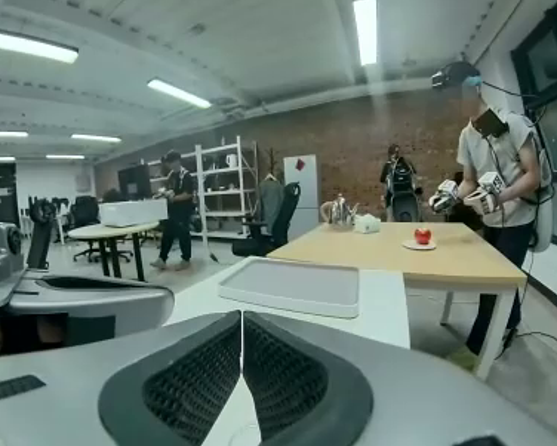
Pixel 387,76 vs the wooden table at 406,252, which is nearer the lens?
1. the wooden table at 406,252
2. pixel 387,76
1. the wooden table at 406,252
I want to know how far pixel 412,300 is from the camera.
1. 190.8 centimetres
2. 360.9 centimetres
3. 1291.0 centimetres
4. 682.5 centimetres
1. 190.8 centimetres
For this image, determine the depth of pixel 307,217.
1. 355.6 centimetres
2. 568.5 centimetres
1. 355.6 centimetres
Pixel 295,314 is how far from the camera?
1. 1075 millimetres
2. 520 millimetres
2. 520 millimetres
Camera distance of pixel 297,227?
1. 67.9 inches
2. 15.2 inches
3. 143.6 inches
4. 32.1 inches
3. 143.6 inches
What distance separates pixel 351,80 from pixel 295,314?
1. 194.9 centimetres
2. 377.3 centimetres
2. 377.3 centimetres
